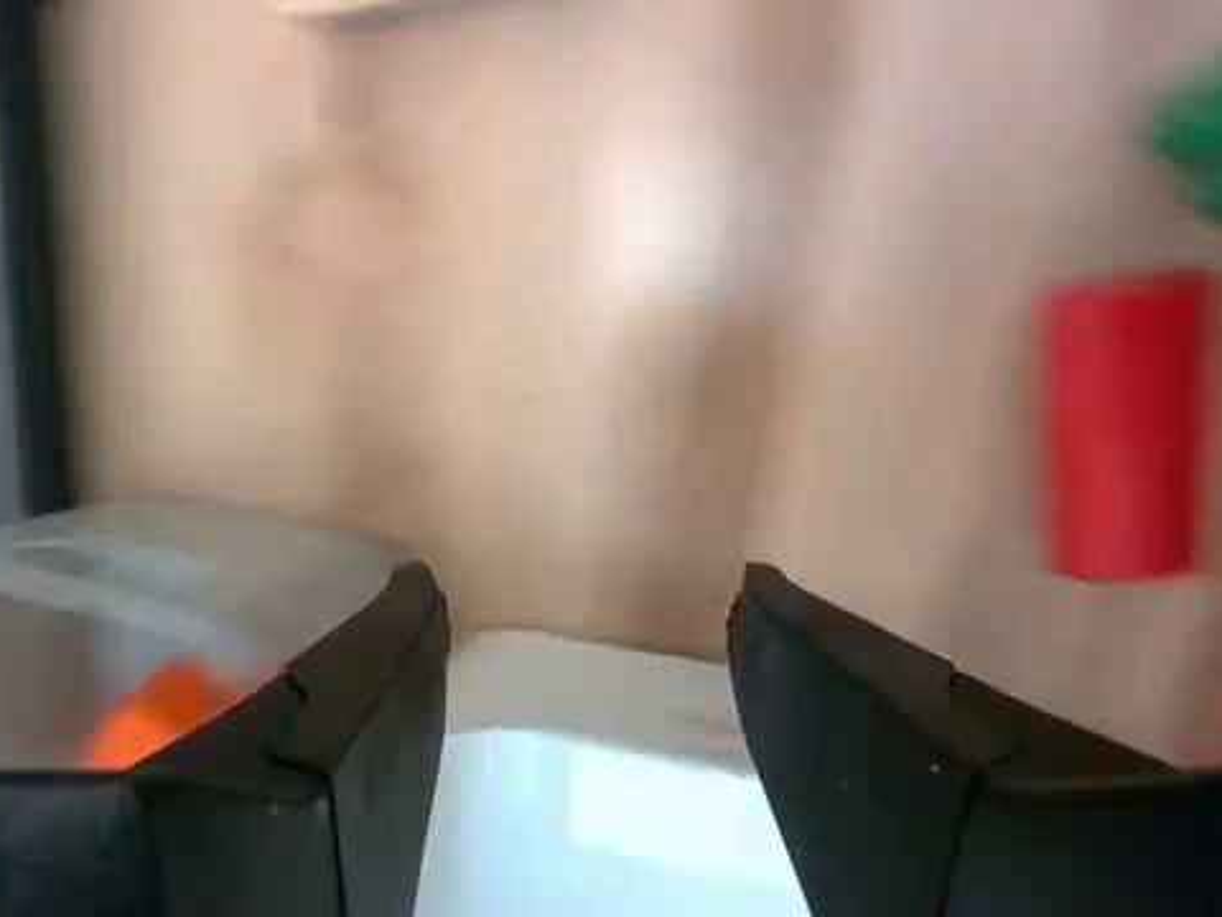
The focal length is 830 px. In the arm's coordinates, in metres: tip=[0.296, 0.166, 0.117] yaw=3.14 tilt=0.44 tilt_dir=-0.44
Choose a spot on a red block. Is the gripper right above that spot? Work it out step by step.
Red block: at (1121, 421)
Going straight down, the gripper lands at: (720, 473)
Error right in the image ≈ 0.079 m
Error up in the image ≈ 0.019 m
Image right, in the arm's axes = (cos(yaw), sin(yaw)) = (cos(3.14), sin(3.14)) = (-1.000, 0.002)
Image up, in the arm's axes = (-sin(yaw), cos(yaw)) = (-0.002, -1.000)
Move = error right × image right + error up × image up = 0.079 × (-1.000, 0.002) + 0.019 × (-0.002, -1.000) = (-0.079, -0.019) m
Goal = tip + move = (0.296, 0.166) + (-0.079, -0.019) = (0.217, 0.147) m
Distance to move = √((-0.079)² + (-0.019)²) = 0.081 m
Lined up (within 0.02 m)? 0.081 ≥ 0.02, so no
